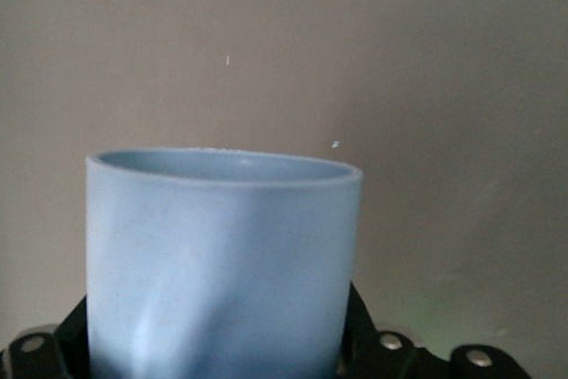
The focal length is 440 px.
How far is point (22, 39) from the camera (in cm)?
49.3
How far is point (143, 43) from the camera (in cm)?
48.0
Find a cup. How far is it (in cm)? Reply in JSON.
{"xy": [220, 249], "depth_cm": 9.7}
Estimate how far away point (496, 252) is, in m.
0.582
